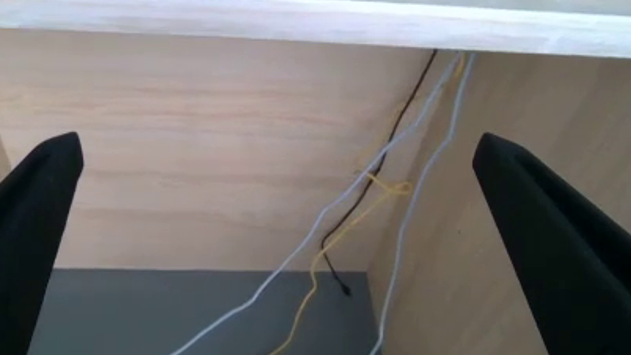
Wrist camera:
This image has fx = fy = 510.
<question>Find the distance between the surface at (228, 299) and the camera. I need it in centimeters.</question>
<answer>111.3 cm</answer>
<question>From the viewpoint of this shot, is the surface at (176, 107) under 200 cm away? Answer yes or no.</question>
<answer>Yes</answer>
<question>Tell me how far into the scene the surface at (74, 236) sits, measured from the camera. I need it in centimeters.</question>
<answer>102.4 cm</answer>
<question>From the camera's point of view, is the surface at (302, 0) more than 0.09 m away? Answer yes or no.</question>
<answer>Yes</answer>
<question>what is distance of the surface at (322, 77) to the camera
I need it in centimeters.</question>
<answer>80.5 cm</answer>
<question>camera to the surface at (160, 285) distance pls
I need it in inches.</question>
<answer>43.5 in</answer>
